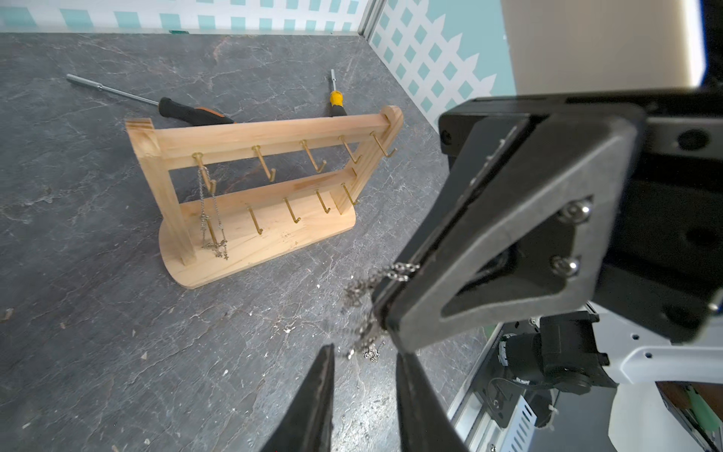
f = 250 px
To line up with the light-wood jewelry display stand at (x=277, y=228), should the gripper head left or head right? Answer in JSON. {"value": "left"}
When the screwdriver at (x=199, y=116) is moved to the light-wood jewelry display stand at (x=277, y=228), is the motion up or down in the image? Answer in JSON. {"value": "down"}
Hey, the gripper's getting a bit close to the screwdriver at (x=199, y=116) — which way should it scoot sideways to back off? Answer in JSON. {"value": "right"}
